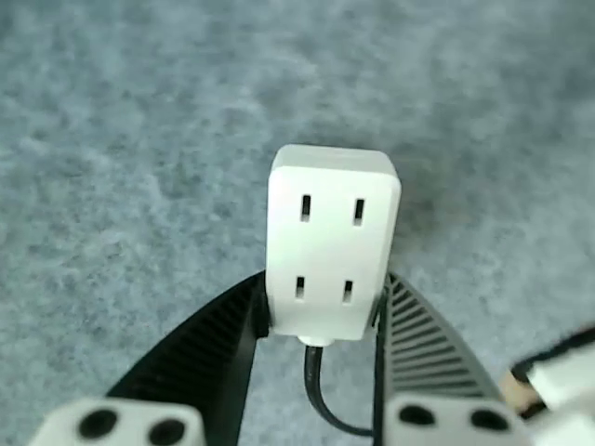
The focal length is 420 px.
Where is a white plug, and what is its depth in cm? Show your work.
Location: (333, 197)
Opposite edges: (266, 242), (389, 252)
Apparent span = sqrt((389 - 266)**2 + (252 - 242)**2) = 123 px
Real span ~ 3.2 cm
Distance from the camera = focal length * real span / apparent span = 420 * 3.2 / 123 = 10.9 cm
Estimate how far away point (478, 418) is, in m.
0.074
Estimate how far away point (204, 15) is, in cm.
9.3
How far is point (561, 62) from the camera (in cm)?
11.1
